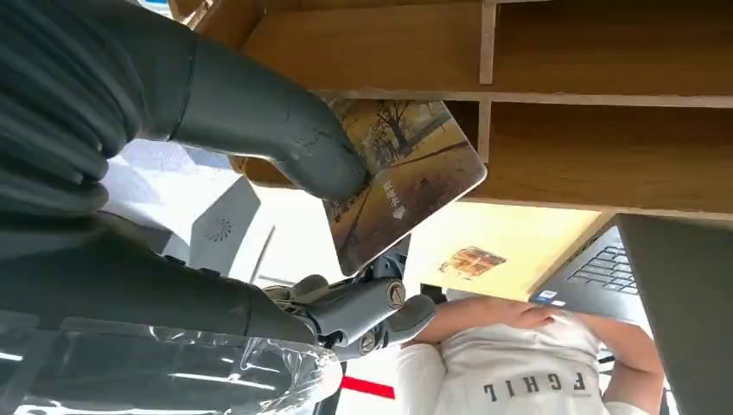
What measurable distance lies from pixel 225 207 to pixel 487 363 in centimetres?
103.6

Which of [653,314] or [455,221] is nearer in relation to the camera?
[653,314]

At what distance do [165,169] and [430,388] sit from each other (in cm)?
199.3

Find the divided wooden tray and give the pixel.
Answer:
(605,147)

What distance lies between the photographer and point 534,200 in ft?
0.495

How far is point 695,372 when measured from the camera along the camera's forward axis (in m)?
0.229

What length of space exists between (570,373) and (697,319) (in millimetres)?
526

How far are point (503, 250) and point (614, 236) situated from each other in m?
0.124

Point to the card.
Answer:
(406, 177)

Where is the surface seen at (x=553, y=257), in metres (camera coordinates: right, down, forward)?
(0.217, 0.055, 0.434)

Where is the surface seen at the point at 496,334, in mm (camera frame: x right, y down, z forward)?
(262, 252, 757)

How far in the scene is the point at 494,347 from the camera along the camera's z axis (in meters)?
0.744

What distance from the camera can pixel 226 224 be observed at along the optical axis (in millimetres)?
1330

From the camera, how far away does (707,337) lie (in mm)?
245

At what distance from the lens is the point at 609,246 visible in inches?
14.36

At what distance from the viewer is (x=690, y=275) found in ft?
0.921

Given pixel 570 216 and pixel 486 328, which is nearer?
pixel 570 216

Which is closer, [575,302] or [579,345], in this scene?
[575,302]

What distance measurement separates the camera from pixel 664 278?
0.278 m
